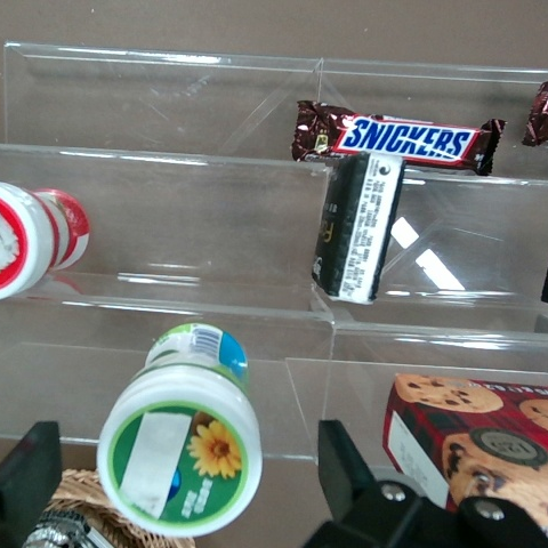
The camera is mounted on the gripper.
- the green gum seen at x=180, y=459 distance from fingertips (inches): 0.6
